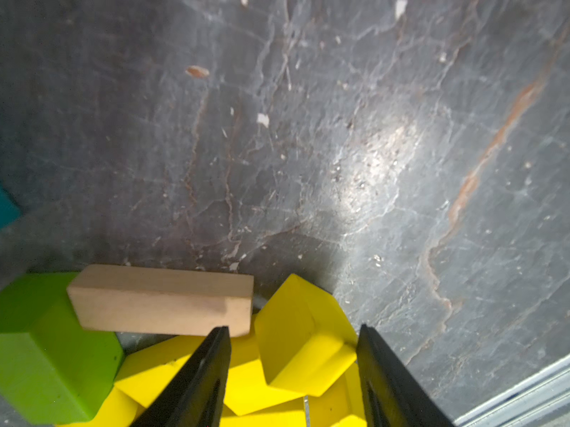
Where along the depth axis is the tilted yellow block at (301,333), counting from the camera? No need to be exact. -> Maybe 9 cm.
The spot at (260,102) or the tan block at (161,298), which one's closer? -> the spot at (260,102)
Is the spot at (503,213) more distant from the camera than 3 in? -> Yep.
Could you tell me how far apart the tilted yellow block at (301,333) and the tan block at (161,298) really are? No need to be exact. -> It comes to 6 cm.
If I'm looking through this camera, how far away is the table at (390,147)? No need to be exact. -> Roughly 9 cm from the viewpoint.
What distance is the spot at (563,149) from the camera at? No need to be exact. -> Estimated at 9 cm.
